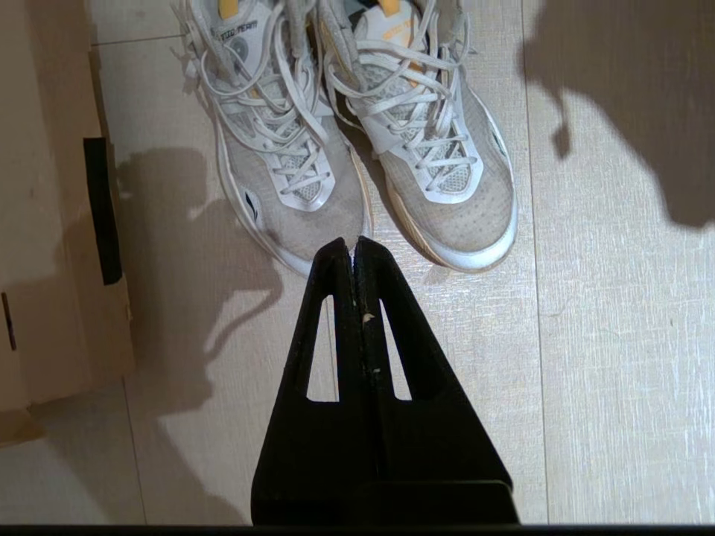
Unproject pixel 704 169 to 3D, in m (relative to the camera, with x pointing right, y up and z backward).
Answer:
(0.322, 0.092, -0.475)

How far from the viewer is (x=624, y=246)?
476 millimetres

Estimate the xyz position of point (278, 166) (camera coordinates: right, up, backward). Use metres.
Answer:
(-0.064, 0.082, -0.380)

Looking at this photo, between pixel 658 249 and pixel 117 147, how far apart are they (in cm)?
51.9

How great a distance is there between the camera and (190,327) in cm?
44.2

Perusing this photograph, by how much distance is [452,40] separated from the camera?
34.2 cm

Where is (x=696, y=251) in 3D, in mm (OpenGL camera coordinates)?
(322, 15, -484)

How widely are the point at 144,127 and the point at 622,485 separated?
58.6 cm

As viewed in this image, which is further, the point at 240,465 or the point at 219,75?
the point at 240,465

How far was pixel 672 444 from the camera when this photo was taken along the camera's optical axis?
0.51m

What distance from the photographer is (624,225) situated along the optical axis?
473 millimetres

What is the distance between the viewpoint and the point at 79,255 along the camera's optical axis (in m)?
0.33

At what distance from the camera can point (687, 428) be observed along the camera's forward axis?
505mm

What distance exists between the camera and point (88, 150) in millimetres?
340

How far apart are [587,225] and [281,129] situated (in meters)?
0.30

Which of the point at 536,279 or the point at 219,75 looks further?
the point at 536,279

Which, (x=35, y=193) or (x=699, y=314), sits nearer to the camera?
(x=35, y=193)

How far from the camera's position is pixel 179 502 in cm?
45.8

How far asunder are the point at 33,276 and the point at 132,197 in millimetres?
134

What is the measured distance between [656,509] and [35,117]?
66.6 cm

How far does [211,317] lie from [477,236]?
252 mm
